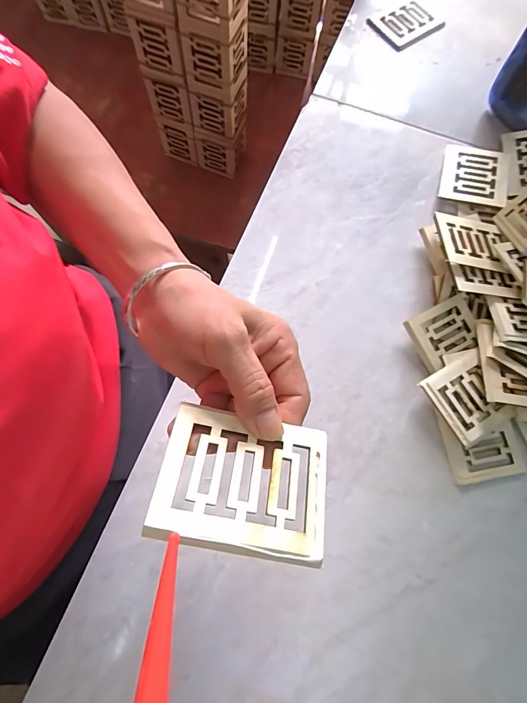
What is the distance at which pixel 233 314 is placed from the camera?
19.4 cm

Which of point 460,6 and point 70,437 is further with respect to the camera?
point 460,6

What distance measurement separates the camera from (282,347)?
21.3 centimetres

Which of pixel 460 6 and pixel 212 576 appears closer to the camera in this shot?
pixel 212 576

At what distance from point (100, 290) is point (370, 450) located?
291 millimetres

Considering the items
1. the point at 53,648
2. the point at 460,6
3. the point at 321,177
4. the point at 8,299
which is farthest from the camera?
the point at 460,6

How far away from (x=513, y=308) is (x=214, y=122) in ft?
1.664

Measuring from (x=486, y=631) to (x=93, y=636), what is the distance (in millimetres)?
307

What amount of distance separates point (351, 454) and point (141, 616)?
21.2 centimetres

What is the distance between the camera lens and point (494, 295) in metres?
0.339

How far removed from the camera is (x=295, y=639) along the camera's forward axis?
0.286 m

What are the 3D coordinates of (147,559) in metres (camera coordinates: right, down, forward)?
(-0.094, 0.167, 0.296)

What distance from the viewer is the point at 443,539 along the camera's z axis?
0.309 meters

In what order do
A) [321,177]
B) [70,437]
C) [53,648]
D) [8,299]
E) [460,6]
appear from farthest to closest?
1. [460,6]
2. [321,177]
3. [53,648]
4. [70,437]
5. [8,299]

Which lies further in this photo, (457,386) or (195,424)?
(457,386)

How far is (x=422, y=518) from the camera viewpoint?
1.028 ft

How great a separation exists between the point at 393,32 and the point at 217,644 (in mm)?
684

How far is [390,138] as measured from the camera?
0.428 m

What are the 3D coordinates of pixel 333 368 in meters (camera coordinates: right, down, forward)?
(0.066, 0.016, 0.347)

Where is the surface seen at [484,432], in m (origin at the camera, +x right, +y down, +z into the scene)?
(0.195, 0.071, 0.325)

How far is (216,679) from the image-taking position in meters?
0.278

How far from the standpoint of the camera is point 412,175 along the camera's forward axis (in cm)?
41.3

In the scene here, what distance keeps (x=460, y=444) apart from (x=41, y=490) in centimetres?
32.5
